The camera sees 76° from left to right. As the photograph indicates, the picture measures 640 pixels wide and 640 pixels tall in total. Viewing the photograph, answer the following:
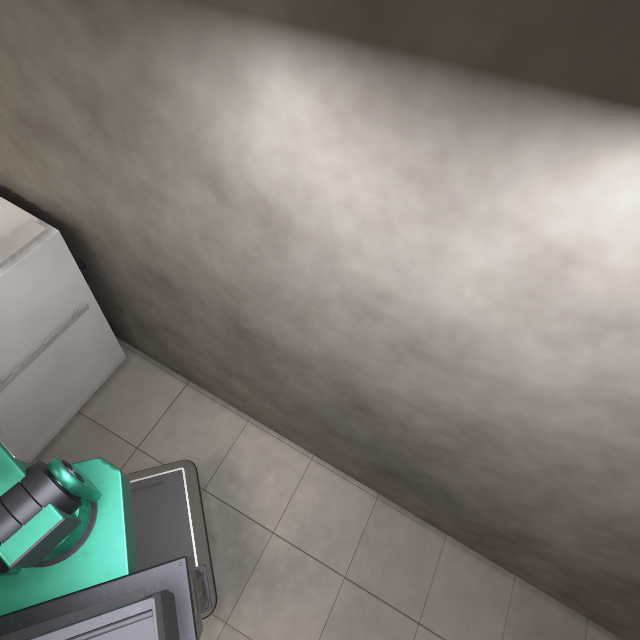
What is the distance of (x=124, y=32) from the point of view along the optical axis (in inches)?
26.11

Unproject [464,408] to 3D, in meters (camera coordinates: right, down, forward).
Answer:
(0.361, 0.221, 1.026)

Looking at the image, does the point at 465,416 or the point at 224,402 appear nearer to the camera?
the point at 465,416

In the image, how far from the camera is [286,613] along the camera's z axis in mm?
1670

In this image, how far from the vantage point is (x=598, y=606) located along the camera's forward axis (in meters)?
1.671

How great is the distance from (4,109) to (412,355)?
1154 millimetres

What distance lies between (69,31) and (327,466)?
181.6cm

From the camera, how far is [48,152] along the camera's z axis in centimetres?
105.5

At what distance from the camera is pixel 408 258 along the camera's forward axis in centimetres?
73.8

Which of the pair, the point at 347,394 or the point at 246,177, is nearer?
the point at 246,177

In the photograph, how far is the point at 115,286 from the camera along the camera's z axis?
5.098ft

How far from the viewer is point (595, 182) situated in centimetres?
49.9

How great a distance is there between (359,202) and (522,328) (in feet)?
1.203

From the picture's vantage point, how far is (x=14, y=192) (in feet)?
4.415

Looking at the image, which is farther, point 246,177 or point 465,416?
point 465,416

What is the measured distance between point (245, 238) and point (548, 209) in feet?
1.993

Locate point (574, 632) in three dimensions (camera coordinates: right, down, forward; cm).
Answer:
(113.7, 139.6, 183.3)

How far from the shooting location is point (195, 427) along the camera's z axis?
1.956m

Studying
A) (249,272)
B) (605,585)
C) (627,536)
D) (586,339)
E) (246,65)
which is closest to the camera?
(246,65)

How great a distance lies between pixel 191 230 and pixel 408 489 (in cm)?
134.4

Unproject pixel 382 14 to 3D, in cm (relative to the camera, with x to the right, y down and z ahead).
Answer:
(7.2, -35.2, 47.3)

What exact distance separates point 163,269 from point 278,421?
91.1 centimetres

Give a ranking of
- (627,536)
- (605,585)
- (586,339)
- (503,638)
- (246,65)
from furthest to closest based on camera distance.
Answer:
(503,638)
(605,585)
(627,536)
(586,339)
(246,65)
